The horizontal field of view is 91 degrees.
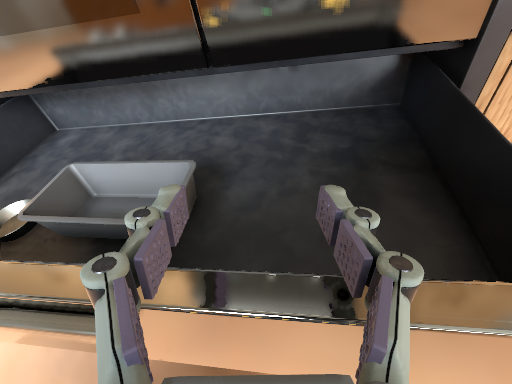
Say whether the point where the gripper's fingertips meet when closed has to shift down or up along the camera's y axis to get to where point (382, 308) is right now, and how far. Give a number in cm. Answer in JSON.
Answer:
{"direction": "down", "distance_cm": 2.3}

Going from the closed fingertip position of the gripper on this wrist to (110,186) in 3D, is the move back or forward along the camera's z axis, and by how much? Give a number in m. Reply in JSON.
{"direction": "forward", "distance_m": 0.326}

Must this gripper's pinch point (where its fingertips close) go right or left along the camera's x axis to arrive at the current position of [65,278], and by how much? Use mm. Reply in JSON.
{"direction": "left", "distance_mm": 131}

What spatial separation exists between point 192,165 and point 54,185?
0.240 metres

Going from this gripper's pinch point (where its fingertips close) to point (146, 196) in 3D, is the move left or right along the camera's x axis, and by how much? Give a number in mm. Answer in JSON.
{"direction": "left", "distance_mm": 198}

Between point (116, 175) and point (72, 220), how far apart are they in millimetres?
120

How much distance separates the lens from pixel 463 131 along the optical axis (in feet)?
1.101

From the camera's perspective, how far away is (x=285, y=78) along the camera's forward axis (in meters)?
0.540

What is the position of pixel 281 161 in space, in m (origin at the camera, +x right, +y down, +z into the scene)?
(0.048, -0.058, 0.478)

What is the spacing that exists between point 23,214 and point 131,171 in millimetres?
158

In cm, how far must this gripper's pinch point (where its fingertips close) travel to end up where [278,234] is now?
23.4

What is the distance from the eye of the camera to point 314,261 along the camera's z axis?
328 millimetres

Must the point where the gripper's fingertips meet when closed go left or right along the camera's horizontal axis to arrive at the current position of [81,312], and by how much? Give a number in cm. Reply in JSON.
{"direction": "left", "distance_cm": 12.1}

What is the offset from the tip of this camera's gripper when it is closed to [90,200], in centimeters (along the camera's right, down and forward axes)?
(-30.9, 0.5, 33.7)

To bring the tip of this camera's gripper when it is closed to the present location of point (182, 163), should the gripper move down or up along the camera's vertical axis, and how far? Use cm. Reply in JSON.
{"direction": "up", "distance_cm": 5.7}

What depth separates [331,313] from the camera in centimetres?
13.6

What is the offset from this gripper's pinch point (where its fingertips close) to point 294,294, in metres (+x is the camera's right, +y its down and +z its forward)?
(0.024, 0.048, 0.006)

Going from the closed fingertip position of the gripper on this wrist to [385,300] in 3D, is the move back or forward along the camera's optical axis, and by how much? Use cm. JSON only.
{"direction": "back", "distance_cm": 6.2}

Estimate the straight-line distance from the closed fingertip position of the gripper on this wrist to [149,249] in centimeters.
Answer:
5.9

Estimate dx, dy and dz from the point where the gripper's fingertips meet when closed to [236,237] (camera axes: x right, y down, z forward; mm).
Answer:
(-27, 56, 233)
